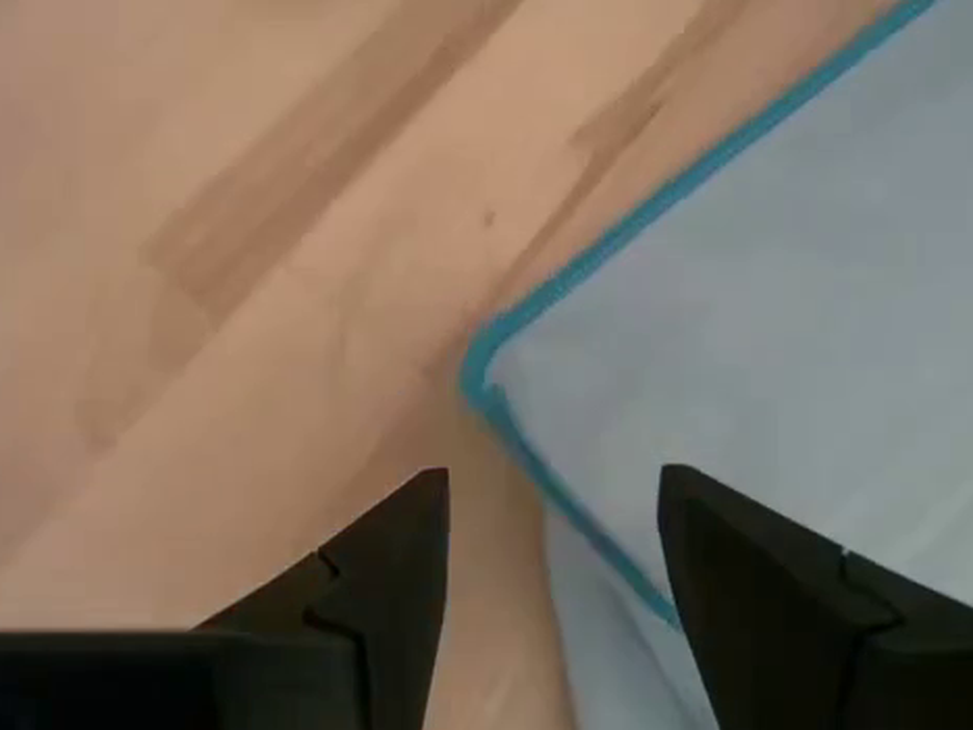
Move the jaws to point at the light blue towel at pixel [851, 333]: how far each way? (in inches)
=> right by 3.6, up by 0.1
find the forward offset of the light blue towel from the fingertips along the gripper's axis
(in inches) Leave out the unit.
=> 3.3
